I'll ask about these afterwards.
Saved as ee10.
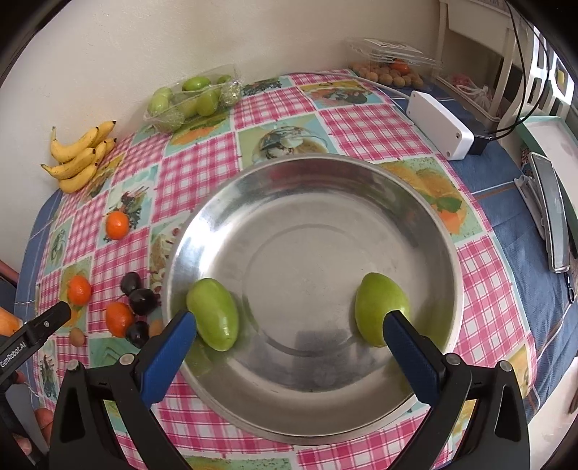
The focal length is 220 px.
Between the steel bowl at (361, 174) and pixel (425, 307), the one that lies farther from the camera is the steel bowl at (361, 174).
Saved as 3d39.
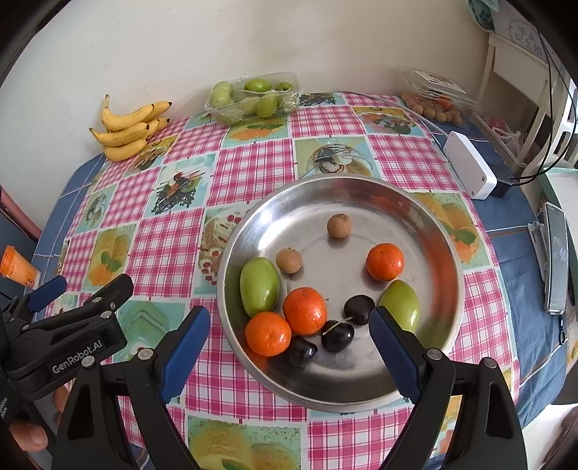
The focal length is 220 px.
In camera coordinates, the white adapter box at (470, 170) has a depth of 229 mm.
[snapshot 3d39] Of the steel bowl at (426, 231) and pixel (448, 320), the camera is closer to pixel (448, 320).
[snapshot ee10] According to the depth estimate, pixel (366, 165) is 180 mm from the camera.
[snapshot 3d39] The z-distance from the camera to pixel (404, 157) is 284 mm.
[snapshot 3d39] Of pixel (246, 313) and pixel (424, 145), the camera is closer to pixel (246, 313).
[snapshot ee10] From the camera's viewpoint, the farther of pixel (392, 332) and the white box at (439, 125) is the white box at (439, 125).
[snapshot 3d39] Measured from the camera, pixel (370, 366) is 169 mm away.
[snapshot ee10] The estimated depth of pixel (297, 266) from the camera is 184 mm.
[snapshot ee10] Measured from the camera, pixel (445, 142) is 205 mm away.
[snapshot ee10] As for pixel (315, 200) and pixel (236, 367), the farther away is pixel (315, 200).
